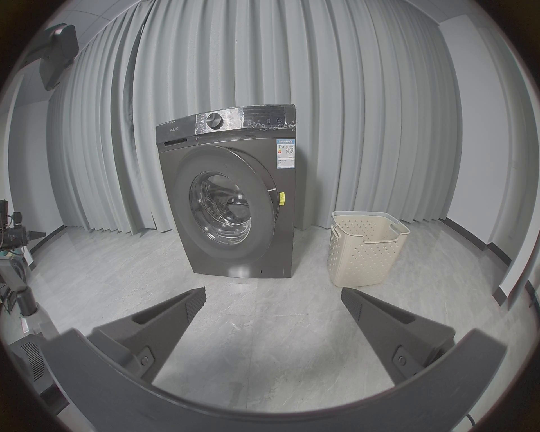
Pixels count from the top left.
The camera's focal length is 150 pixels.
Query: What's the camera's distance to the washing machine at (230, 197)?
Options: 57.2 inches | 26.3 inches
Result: 26.3 inches
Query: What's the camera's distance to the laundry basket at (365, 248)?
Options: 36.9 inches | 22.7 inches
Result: 22.7 inches
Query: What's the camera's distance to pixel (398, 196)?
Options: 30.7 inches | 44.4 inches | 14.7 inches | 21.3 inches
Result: 44.4 inches
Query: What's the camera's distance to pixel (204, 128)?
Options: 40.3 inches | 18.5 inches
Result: 18.5 inches
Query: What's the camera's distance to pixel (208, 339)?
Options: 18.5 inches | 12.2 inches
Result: 18.5 inches
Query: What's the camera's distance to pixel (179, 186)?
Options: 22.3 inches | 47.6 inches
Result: 22.3 inches
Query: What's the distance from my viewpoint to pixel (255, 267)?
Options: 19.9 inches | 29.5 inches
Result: 29.5 inches
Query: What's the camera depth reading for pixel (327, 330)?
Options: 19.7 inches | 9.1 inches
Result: 19.7 inches
